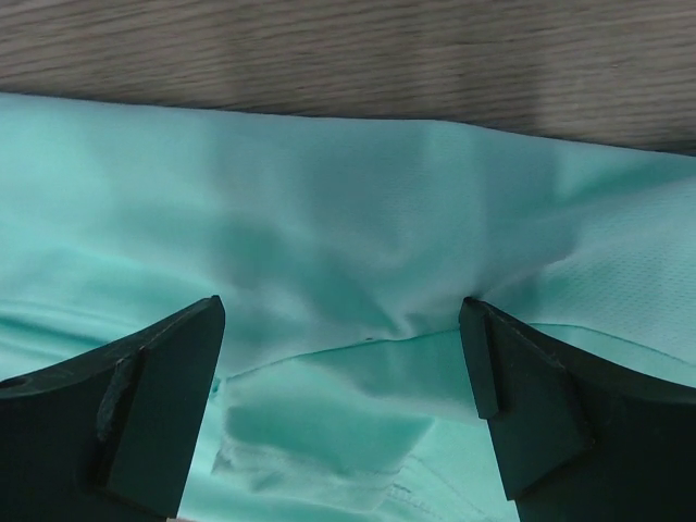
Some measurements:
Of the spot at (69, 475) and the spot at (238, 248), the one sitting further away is the spot at (238, 248).
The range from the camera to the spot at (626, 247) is 13 centimeters.
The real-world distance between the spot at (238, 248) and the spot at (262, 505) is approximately 15 centimeters.
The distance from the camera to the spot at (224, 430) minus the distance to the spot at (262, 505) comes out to -7 centimeters.
